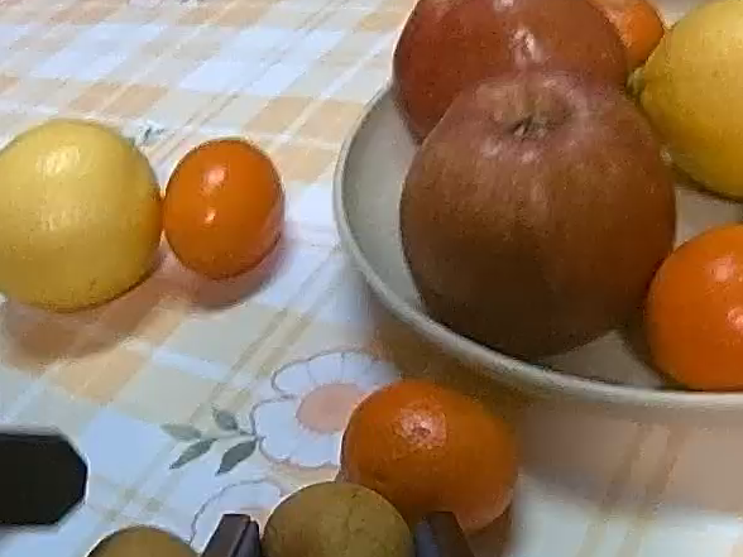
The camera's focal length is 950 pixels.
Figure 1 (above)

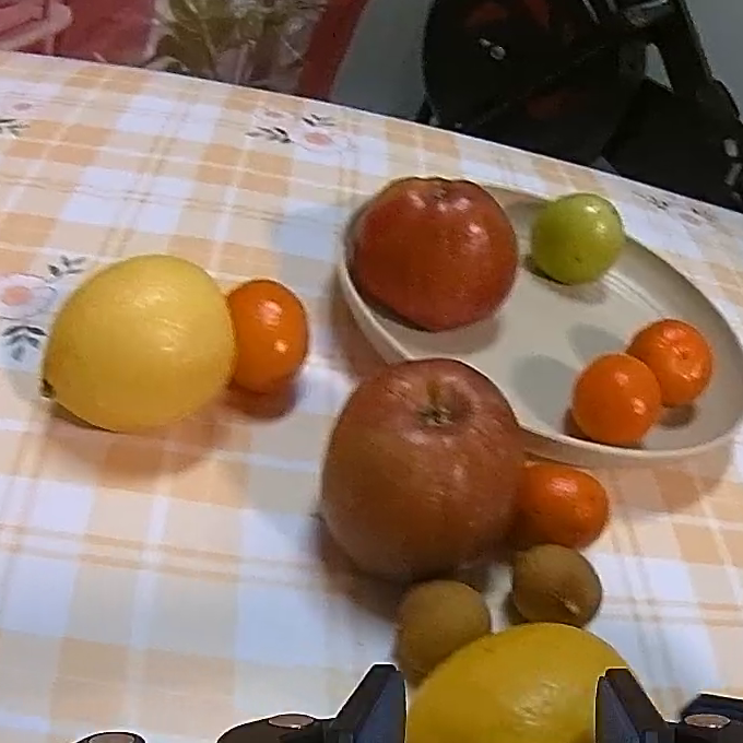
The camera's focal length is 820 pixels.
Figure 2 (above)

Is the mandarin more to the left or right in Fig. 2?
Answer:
Right.
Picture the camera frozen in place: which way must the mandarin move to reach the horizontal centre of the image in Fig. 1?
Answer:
Right.
